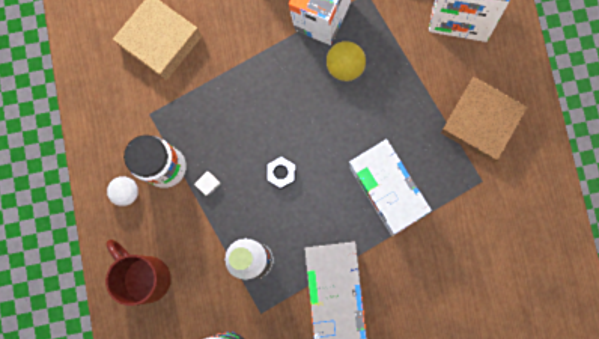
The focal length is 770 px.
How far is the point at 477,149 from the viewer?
3.716 ft

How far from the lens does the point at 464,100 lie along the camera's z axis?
113.8cm

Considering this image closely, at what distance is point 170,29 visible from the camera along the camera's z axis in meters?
1.180

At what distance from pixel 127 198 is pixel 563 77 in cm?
135.2

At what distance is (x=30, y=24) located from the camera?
217.5 cm

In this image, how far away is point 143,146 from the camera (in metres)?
1.077

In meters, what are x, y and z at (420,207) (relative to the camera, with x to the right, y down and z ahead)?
(0.172, 0.053, 1.083)

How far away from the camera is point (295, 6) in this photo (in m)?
1.089

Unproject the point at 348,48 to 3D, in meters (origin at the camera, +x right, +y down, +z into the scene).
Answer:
(0.073, -0.179, 1.138)

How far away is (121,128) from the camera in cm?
120.7

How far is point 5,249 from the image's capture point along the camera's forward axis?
2.095 m

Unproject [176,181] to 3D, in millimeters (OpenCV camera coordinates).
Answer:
(-180, 17, 1172)

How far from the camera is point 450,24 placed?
1.142 metres
